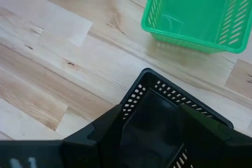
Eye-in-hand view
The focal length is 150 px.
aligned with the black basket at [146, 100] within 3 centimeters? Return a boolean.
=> False
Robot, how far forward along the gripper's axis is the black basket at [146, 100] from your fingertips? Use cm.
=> 10.1 centimeters
